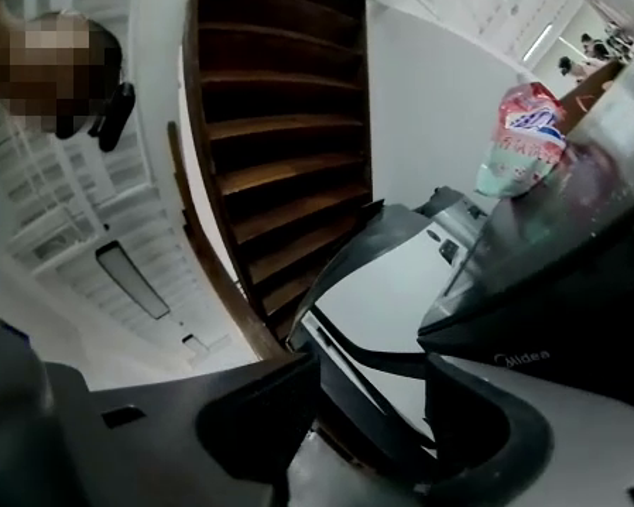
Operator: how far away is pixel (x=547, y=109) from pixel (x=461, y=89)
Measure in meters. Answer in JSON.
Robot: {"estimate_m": 1.278}
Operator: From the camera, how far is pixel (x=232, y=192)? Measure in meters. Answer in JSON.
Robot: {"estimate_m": 1.163}
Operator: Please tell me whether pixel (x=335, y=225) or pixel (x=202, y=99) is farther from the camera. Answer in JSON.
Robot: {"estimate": "pixel (x=335, y=225)"}
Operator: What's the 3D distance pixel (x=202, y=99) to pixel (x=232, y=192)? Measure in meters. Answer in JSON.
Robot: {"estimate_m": 0.504}
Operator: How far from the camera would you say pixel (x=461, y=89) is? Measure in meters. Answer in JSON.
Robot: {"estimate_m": 1.015}
